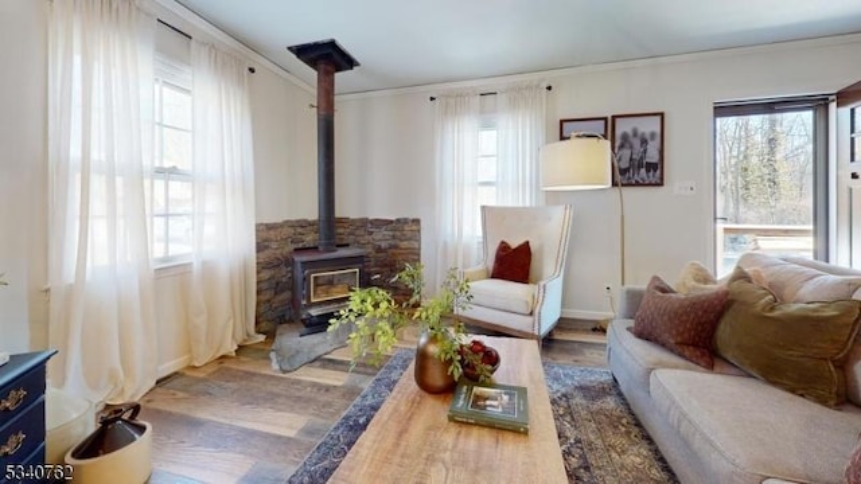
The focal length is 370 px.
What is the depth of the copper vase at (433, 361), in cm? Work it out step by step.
Opposite edges: (424, 333), (443, 393)
Real size ≈ 22.7 cm
Apparent size = √((443 − 424)² + (393 − 333)²) = 63 px
Distance = focal length × real size / apparent size = 370 × 22.7 / 63 = 133.3 cm
